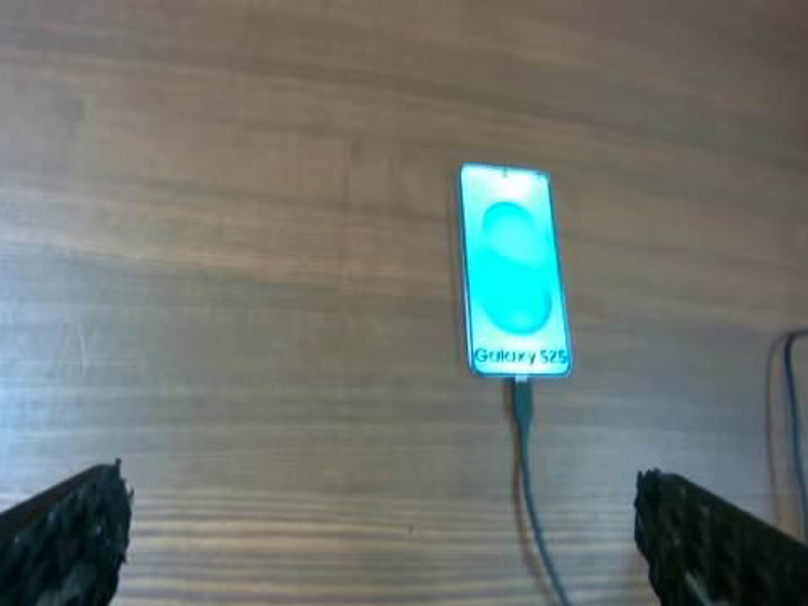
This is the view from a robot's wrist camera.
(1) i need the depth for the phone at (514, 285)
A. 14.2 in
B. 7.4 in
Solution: A.
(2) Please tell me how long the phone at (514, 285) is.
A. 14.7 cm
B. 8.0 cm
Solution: A.
